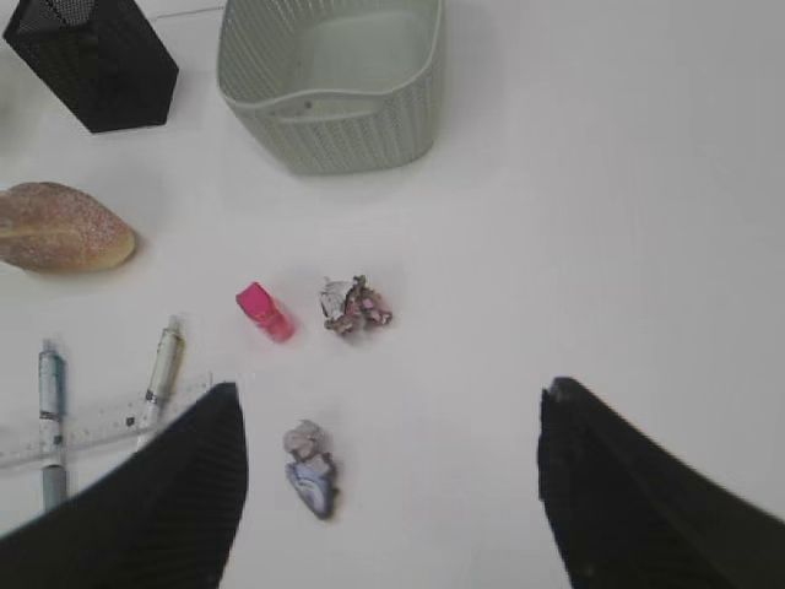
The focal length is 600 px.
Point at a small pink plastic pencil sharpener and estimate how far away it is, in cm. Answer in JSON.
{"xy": [254, 301], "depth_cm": 37.9}
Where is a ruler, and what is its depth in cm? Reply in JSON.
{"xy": [111, 422], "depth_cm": 38.6}
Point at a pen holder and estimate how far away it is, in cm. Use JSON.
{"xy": [96, 52], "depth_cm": 45.5}
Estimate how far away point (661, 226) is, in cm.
38.9
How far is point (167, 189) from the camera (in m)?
0.487
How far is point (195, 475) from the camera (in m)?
0.092
